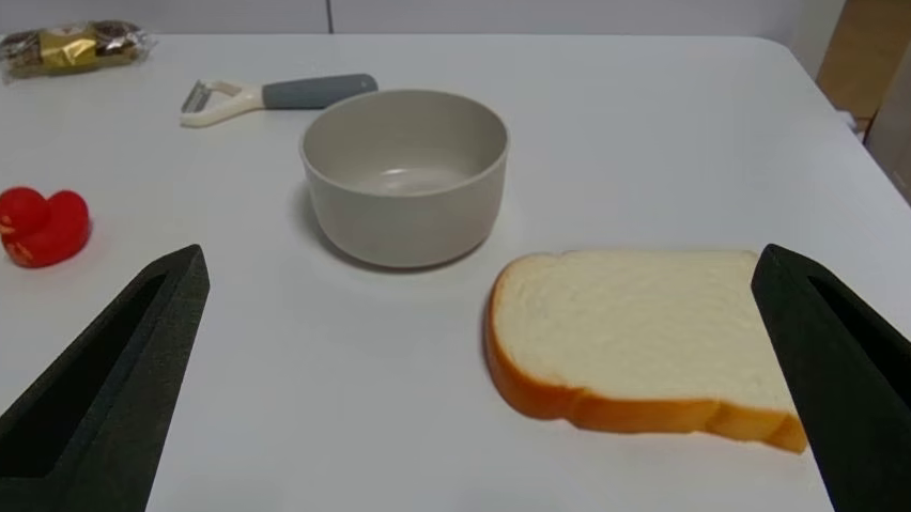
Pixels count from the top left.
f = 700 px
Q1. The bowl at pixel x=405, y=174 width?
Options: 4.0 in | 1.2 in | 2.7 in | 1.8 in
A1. 4.0 in

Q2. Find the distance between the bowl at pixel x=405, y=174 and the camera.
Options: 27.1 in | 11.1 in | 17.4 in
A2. 17.4 in

